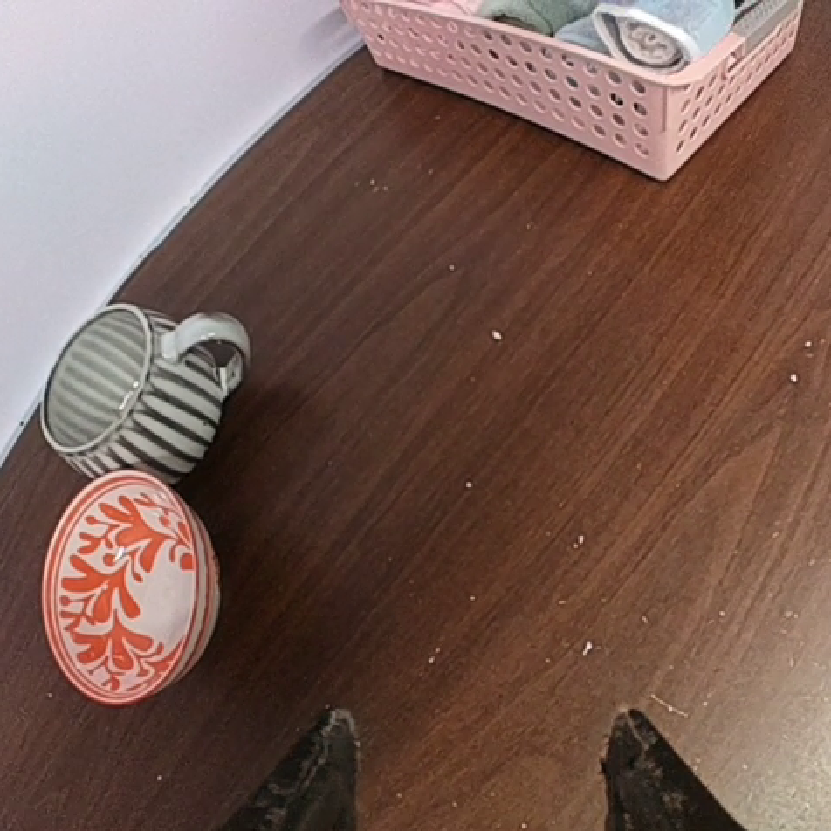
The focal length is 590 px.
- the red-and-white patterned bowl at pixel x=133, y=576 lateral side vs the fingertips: Left.
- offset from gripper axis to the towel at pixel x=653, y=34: Right 3.4 inches, then up 6.7 inches.
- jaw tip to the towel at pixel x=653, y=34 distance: 11.8 inches.
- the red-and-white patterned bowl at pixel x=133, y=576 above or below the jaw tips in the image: Above.
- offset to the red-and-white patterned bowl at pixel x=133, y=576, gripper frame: Left 7.5 inches, then down 4.0 inches, then forward 6.4 inches.
